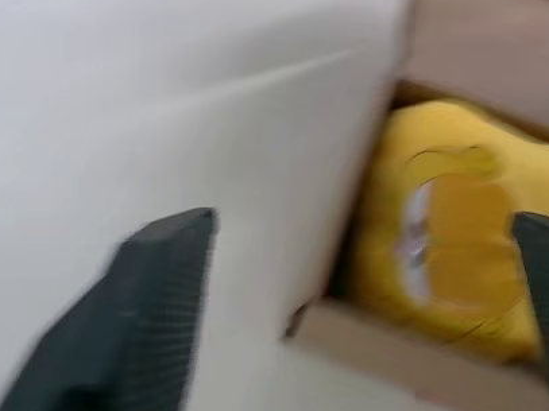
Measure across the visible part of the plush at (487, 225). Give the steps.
Actual size ≈ 7.1 cm
Opposite edges: (445, 341), (522, 133)
Size in pixels = √((522 - 445)² + (341 - 133)²) = 222 px
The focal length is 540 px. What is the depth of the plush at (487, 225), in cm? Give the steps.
Depth = focal length · actual size / size in pixels = 540 · 7.1 / 222 = 17.3 cm
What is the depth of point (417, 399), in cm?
17.9
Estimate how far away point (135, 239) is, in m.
0.08
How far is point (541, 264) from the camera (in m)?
0.09
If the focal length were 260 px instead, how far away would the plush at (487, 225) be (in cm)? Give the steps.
Depth = focal length · actual size / size in pixels = 260 · 7.1 / 222 = 8.3 cm
